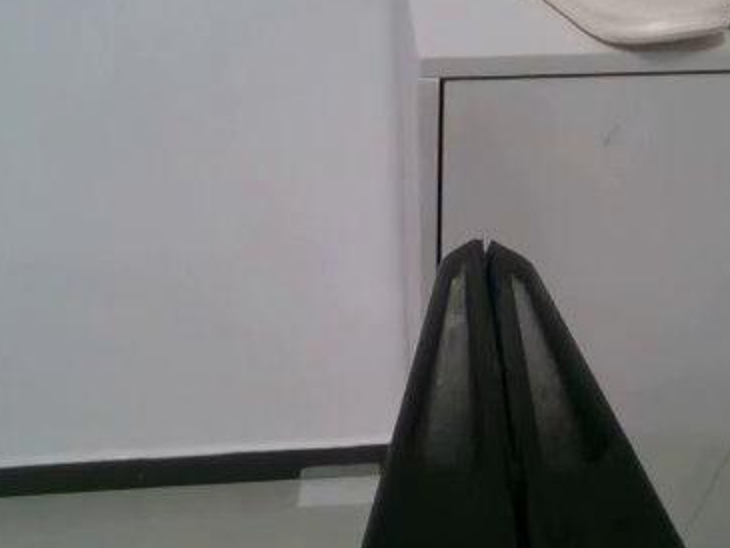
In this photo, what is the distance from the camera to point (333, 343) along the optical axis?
0.774 metres

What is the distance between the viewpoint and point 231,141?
0.611 meters

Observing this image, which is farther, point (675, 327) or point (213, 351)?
point (213, 351)

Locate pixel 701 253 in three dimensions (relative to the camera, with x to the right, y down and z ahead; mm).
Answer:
(191, -12, 354)

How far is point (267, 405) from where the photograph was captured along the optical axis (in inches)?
33.36

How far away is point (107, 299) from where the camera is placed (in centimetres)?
72.7

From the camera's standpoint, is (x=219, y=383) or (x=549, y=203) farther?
(x=219, y=383)

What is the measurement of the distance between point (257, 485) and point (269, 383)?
0.205m

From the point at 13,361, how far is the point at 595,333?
67.3cm

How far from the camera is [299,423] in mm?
874

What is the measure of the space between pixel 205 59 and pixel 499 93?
1.161 ft

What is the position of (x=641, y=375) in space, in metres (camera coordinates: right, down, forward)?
(0.187, 0.068, 0.423)

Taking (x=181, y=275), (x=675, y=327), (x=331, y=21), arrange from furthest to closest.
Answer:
(x=181, y=275), (x=331, y=21), (x=675, y=327)

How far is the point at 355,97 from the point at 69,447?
621 mm

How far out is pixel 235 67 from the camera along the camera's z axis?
570 mm

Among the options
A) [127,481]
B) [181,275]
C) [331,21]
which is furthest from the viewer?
[127,481]

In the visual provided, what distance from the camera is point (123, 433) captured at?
2.877 feet

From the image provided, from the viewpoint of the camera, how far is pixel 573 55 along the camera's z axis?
0.903 ft

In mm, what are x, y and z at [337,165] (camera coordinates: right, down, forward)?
(-25, -102, 624)

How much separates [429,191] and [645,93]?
110mm

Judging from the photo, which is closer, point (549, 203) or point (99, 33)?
point (549, 203)

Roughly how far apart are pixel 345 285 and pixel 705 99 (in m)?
0.470

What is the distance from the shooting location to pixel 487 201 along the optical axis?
324 millimetres
